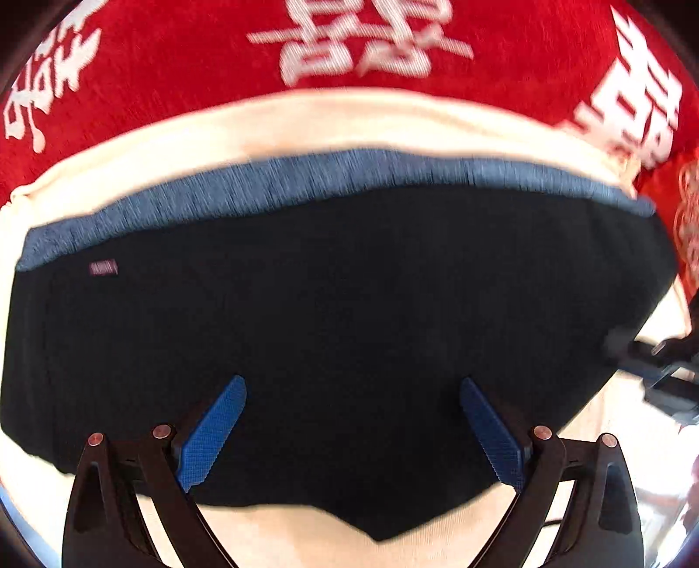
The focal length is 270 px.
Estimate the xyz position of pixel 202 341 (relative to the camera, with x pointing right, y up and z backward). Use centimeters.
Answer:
(-8.3, -2.5, -13.1)

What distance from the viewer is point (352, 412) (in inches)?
4.89

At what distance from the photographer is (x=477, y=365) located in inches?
5.21

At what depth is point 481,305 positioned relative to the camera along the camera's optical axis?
142mm

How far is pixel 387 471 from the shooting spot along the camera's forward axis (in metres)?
0.118

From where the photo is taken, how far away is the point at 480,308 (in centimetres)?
14.1

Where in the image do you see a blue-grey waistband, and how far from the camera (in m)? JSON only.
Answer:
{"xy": [332, 179], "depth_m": 0.166}

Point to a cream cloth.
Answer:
(306, 122)

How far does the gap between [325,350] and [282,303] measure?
34 mm

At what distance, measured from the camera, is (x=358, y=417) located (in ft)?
0.406

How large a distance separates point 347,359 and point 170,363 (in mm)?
104

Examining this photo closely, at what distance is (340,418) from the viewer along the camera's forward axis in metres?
0.123

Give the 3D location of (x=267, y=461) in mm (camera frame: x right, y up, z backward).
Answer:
(-45, -86, -117)

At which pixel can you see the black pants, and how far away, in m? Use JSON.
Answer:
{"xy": [350, 315], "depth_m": 0.138}

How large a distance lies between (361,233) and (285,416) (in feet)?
0.356

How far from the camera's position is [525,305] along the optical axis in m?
0.145

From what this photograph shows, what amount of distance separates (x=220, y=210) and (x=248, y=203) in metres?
0.020
